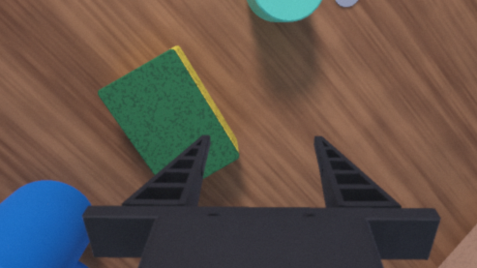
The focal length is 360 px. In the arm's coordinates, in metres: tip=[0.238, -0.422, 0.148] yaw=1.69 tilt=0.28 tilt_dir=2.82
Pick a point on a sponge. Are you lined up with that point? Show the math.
Sponge: pixel (168, 112)
Where the gripper would land: (246, 96)
Gap right in the picture: about -0.058 m
Gap up in the picture: about -0.001 m
Picture right, in the arm's axes = (cos(yaw), sin(yaw)) = (cos(1.69), sin(1.69)) = (-0.119, 0.993)
Picture up, in the arm's axes = (-sin(yaw), cos(yaw)) = (-0.993, -0.119)
Move = gap right * picture right + gap up * picture up = -0.058 * (-0.119, 0.993) + (-0.001) * (-0.993, -0.119) = (0.008, -0.057) m
Target = tip + move = (0.238, -0.422) + (0.008, -0.057) = (0.246, -0.479) m
Length of the move = sqrt(0.008^2 + (-0.057)^2) = 0.058 m
Lined up (within 0.02 m)? 0.058 >= 0.02, so no
